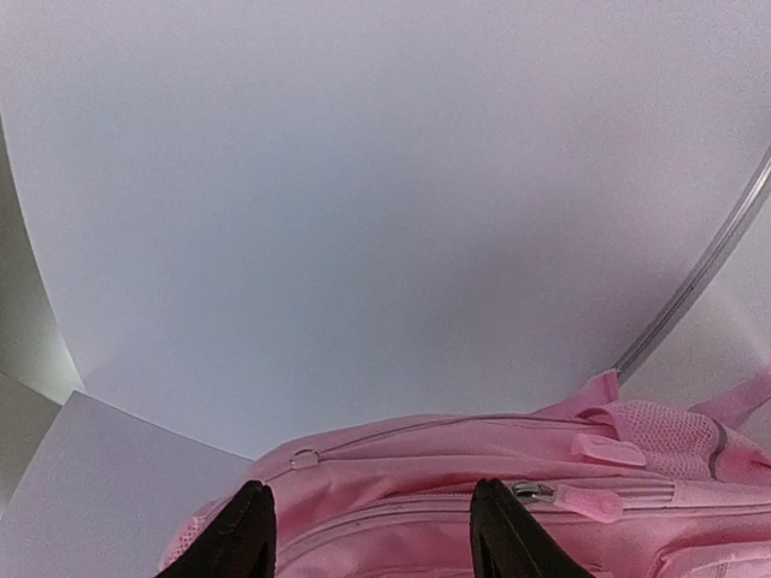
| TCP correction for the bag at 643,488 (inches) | 4.5 right, 2.1 down |
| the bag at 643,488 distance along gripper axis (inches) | 1.0 |
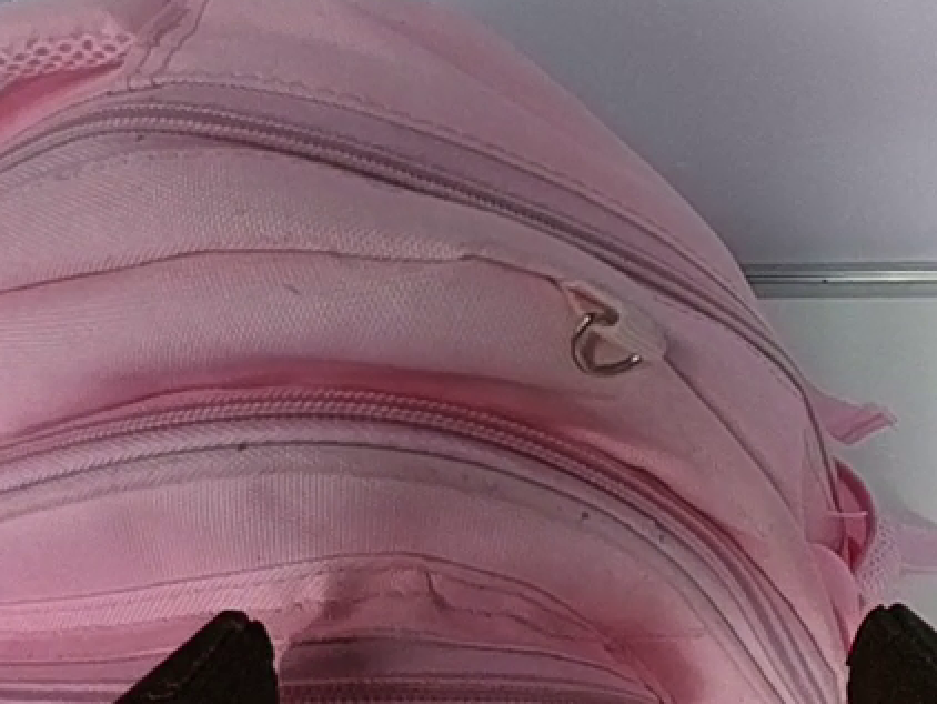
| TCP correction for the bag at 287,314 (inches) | 1.7 left, 1.4 up |
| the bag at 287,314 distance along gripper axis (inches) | 1.2 |
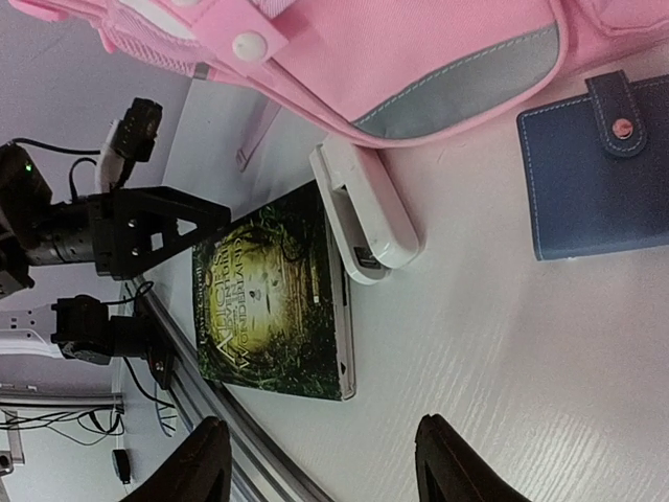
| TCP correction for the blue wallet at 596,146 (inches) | 4.6 right, 2.9 up |
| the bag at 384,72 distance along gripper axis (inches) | 3.8 |
